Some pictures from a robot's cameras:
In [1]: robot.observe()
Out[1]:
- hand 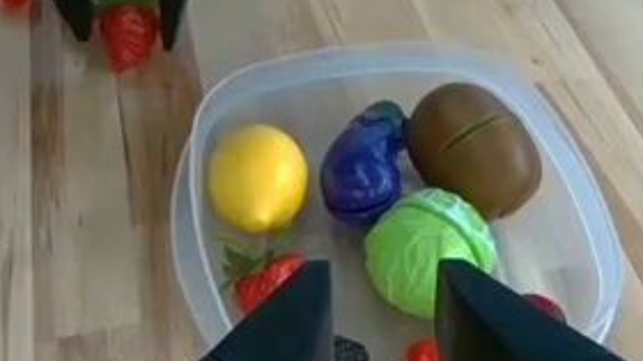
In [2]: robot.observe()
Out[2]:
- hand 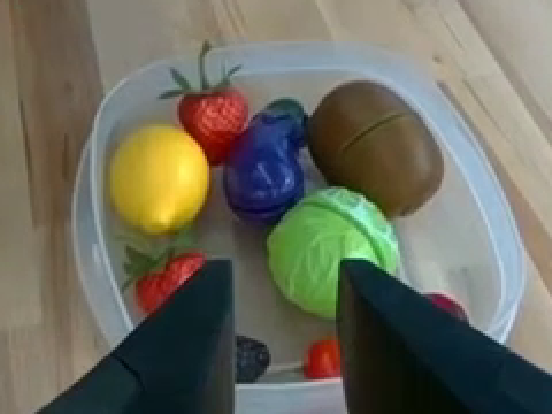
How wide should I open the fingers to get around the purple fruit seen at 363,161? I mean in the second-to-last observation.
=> 33 millimetres, roughly.
